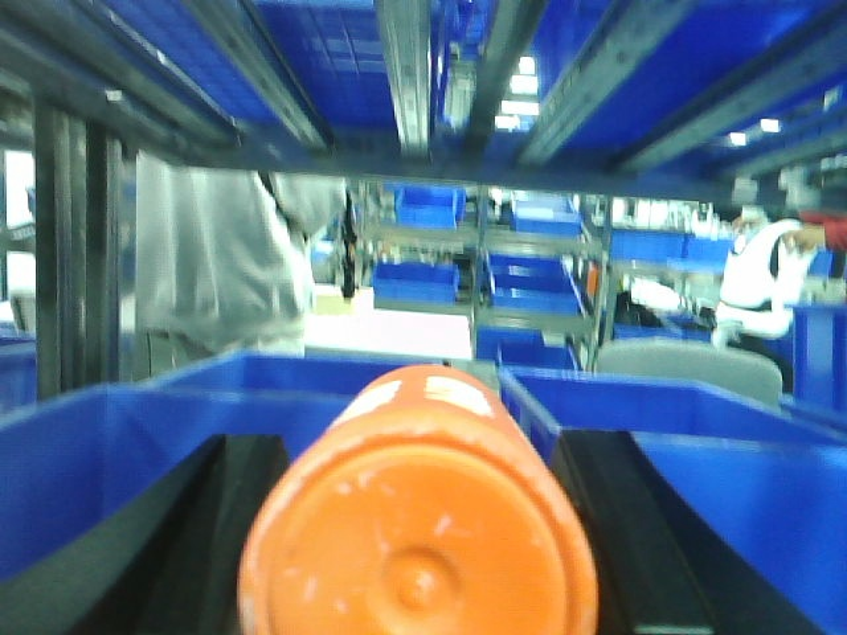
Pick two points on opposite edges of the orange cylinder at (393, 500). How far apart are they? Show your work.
Physical span ~ 4.3 cm
Edges: (265, 500), (569, 500)
Span in the image = 569 - 265 = 304 px
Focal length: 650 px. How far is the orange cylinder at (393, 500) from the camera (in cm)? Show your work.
Distance = focal length * physical span / span in the image = 650 * 4.3 / 304 = 9.2 cm
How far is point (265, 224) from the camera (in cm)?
137.0
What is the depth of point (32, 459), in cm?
51.7
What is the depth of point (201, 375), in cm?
89.3
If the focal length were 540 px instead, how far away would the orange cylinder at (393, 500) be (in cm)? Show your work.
Distance = focal length * physical span / span in the image = 540 * 4.3 / 304 = 7.6 cm
